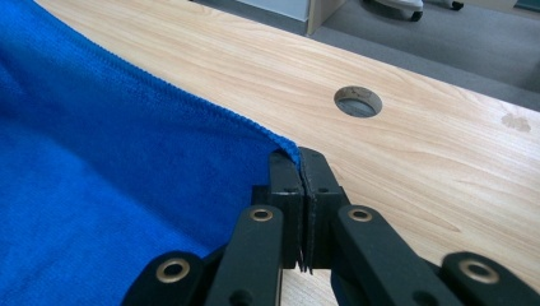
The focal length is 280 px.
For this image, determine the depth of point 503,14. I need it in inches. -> 65.1 inches
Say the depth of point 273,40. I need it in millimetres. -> 361 millimetres
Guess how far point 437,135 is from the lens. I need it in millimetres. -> 261 millimetres
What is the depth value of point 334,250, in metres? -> 0.077 metres
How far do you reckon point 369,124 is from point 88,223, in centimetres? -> 25.3 centimetres
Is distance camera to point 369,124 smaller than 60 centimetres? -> yes
